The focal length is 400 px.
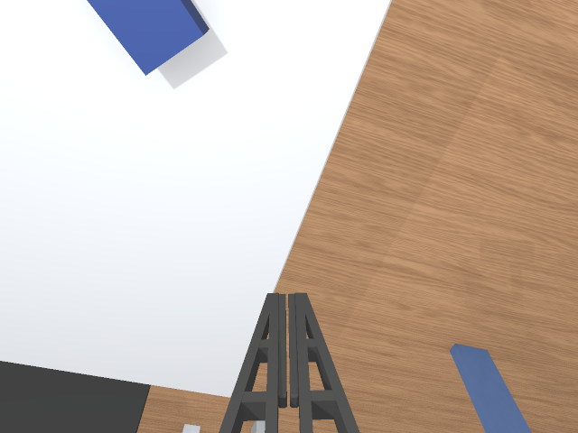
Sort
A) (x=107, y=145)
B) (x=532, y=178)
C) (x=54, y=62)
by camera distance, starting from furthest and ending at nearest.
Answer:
(x=532, y=178) → (x=107, y=145) → (x=54, y=62)

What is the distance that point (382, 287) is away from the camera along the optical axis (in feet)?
5.23

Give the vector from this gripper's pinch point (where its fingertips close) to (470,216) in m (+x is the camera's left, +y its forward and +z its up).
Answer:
(-0.647, 1.297, 0.024)

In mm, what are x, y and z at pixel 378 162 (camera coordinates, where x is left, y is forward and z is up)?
(-293, 1292, 175)

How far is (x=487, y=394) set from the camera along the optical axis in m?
1.59

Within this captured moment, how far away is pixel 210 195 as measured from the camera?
41.1cm

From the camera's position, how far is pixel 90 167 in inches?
15.39

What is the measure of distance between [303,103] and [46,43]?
221 millimetres

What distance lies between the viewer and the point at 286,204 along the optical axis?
16.53 inches

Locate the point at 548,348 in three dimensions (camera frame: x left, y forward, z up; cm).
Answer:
(-119.8, 183.0, -61.0)

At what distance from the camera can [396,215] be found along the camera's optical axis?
4.610 ft

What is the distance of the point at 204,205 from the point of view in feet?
1.37

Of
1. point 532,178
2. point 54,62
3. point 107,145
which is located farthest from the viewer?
point 532,178

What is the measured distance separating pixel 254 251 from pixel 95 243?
17.6 centimetres

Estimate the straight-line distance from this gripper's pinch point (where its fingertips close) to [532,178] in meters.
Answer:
1.48

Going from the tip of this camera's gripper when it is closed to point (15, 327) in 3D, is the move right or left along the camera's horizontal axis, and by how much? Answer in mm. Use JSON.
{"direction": "left", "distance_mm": 351}

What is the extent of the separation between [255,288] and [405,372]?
1.67m

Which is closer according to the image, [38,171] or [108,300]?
[38,171]

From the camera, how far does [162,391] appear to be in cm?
193.3

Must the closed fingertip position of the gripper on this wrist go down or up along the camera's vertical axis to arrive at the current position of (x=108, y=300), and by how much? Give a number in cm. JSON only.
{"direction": "down", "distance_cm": 7.9}

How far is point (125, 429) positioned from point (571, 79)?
5.792 feet

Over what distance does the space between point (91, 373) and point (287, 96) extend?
48.1cm

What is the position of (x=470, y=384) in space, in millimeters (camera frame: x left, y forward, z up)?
(-749, 1632, -693)

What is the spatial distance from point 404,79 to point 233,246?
35.92 inches

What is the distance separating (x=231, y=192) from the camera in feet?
1.35

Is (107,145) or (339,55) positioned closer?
(339,55)
